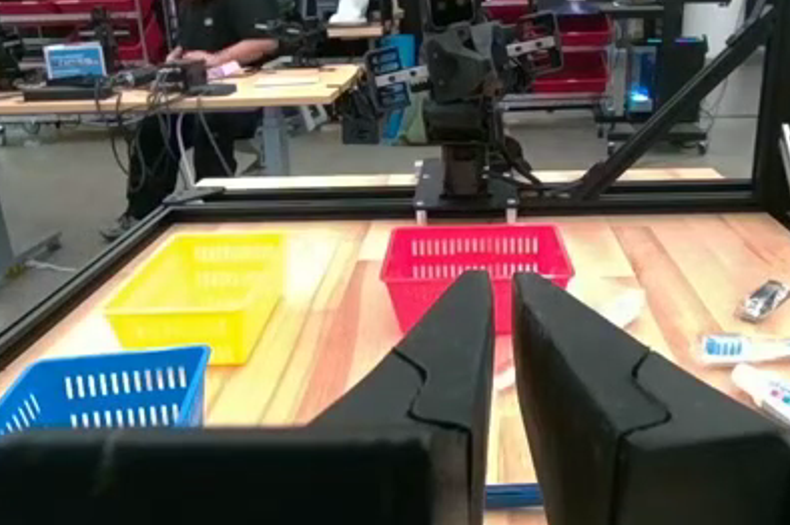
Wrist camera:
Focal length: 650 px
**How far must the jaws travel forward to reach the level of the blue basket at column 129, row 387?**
227 mm

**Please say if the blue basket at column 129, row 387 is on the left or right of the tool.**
left

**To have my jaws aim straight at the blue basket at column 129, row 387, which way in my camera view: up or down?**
down

